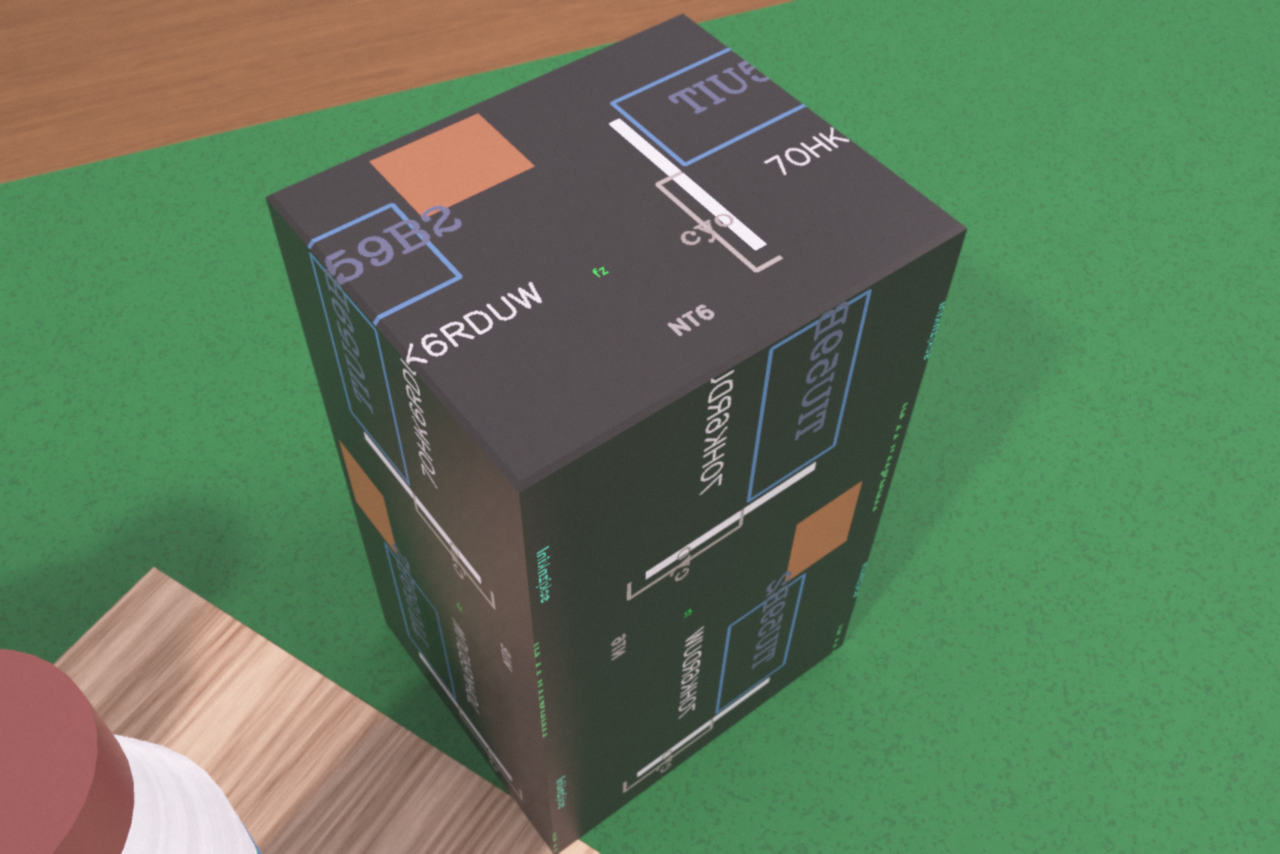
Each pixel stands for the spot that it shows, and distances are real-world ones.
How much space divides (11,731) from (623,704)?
4.19 inches

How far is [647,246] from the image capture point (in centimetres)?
17.5

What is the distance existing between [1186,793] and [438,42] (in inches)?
73.71

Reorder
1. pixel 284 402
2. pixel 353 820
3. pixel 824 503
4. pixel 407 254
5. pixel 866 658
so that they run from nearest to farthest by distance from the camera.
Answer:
pixel 407 254
pixel 824 503
pixel 353 820
pixel 866 658
pixel 284 402

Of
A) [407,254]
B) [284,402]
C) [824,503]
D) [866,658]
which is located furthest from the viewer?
[284,402]

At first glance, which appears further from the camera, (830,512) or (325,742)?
(325,742)

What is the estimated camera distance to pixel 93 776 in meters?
0.129

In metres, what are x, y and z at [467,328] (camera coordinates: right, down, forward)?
(-0.023, -0.013, 0.165)

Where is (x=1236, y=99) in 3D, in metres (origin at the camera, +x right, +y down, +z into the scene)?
(0.190, -0.104, 0.401)

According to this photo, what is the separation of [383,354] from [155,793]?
61mm

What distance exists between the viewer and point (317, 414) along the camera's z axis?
31.5cm

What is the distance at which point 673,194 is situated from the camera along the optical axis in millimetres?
181

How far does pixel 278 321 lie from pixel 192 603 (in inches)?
3.39

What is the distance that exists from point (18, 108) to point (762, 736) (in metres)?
1.902

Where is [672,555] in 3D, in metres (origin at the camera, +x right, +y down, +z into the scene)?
(0.005, 0.019, 0.189)

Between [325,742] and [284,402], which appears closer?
[325,742]

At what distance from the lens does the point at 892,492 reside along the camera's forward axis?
0.303 m

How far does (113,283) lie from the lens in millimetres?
342

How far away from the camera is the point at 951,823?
0.253 meters

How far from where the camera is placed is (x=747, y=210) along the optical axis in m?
0.180

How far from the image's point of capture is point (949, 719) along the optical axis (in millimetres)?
267

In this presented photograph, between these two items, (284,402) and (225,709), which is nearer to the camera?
(225,709)

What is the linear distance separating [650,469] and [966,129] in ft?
0.862
